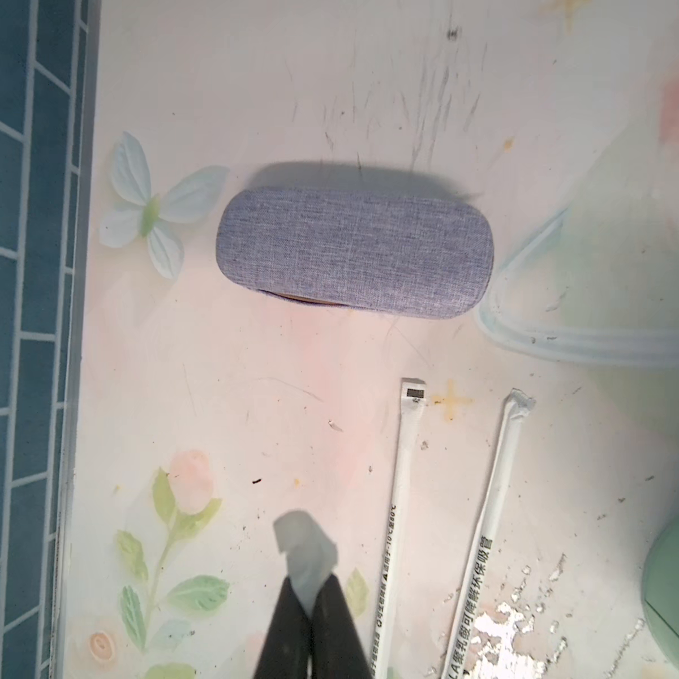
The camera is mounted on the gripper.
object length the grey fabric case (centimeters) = 16.0
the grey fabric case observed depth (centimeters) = 21.1
